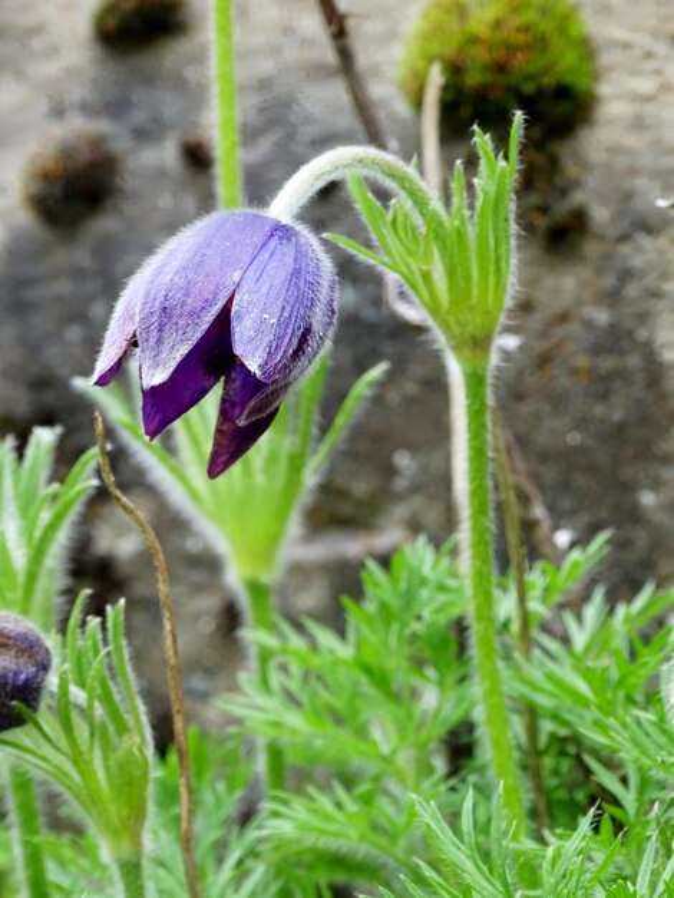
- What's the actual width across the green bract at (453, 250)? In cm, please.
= 3.3
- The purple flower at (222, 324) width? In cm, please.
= 4.1
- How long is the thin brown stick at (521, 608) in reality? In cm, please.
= 8.7
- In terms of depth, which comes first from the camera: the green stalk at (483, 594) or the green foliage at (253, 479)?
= green stalk
